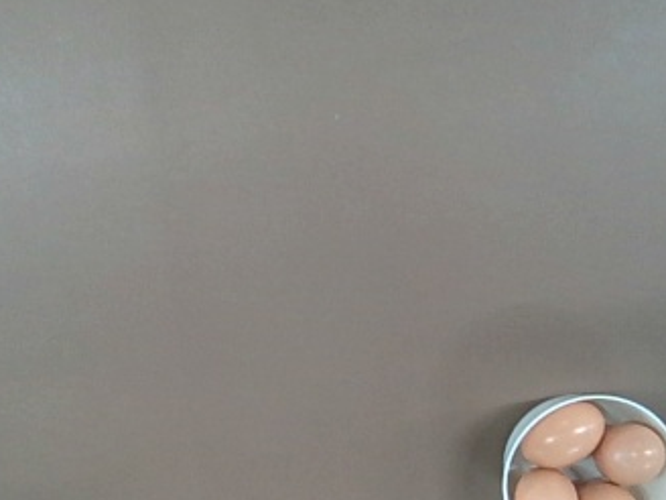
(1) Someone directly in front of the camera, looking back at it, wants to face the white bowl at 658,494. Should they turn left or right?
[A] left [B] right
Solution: A
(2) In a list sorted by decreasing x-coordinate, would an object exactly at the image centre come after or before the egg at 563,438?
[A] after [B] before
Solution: A
